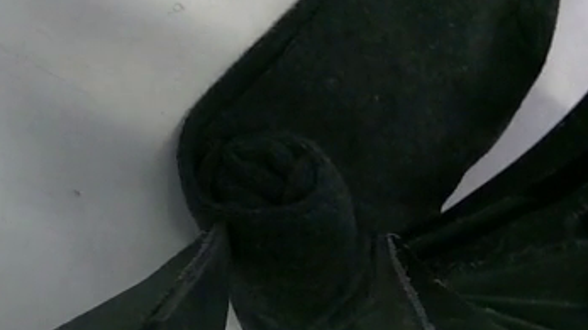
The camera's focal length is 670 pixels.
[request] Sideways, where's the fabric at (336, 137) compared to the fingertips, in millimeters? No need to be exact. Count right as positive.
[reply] 8
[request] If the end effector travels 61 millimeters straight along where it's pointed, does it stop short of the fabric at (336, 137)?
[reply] Nope.
